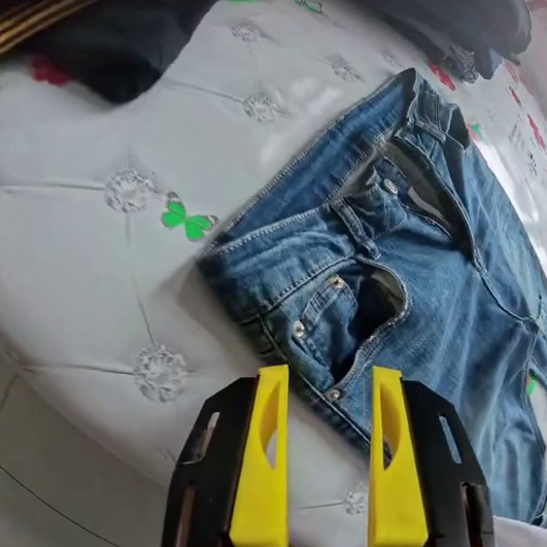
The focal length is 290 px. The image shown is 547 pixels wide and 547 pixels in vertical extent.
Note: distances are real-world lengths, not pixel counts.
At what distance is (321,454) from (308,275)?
0.14 metres

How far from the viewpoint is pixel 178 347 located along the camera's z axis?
0.17 meters

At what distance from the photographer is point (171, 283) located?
181 mm

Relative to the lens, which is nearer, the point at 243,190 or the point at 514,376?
the point at 243,190

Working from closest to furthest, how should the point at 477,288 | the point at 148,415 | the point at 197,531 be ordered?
the point at 197,531, the point at 148,415, the point at 477,288

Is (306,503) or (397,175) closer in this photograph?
(306,503)

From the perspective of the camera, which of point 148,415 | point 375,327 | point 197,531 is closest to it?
point 197,531

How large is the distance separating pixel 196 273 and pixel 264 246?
4.7 cm

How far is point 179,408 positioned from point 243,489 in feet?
0.38

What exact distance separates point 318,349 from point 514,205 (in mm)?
548

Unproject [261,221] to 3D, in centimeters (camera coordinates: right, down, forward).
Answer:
(-0.9, -3.7, 21.2)

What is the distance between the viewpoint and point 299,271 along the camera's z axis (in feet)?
0.65

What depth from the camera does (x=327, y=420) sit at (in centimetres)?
19.6

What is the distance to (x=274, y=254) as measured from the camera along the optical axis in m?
0.20

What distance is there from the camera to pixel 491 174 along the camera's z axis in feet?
1.33

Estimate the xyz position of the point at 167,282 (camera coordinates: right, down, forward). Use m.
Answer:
(-0.066, 0.003, 0.180)

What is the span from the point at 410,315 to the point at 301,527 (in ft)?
0.65

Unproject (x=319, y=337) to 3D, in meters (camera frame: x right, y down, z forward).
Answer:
(0.032, 0.043, 0.196)

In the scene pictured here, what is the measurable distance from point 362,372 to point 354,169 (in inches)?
6.98

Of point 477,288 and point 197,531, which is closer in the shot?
point 197,531

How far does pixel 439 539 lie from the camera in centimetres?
3.8

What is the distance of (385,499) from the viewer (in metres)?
0.05

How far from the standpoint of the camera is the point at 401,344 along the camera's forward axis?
0.22 metres
